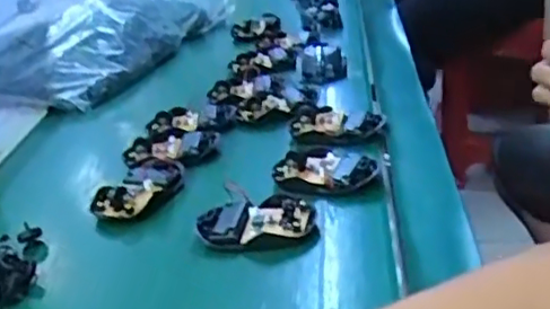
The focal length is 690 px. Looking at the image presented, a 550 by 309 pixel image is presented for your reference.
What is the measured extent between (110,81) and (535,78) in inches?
20.72

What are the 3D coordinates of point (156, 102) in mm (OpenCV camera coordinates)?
(-170, -75, 1005)

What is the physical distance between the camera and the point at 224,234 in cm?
53.6

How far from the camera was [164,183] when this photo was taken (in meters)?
0.64

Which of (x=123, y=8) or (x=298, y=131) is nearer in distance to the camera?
(x=298, y=131)

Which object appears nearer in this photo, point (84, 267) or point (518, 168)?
point (84, 267)

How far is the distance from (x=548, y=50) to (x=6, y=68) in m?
0.70

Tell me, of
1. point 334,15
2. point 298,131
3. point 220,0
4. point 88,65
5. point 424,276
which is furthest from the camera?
point 220,0

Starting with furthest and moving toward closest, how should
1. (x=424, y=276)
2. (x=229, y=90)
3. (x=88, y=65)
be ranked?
(x=88, y=65)
(x=229, y=90)
(x=424, y=276)

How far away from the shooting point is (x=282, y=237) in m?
0.52

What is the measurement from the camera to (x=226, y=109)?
75.9 cm

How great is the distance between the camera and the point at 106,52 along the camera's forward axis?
37.23 inches

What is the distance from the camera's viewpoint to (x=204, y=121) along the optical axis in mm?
752

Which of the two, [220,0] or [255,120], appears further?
[220,0]

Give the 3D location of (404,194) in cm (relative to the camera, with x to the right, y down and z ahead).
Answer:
(10.9, 3.4, 57.9)

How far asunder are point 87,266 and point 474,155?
161.3 centimetres

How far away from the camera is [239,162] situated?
669mm

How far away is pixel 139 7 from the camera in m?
1.01

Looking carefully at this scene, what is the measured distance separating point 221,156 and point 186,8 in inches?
17.90

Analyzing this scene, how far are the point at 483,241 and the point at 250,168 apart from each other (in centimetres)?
135.7

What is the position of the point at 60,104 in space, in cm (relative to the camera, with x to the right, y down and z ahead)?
(-26.8, -6.3, 88.3)

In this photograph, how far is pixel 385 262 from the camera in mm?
493

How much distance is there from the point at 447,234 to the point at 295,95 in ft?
1.03
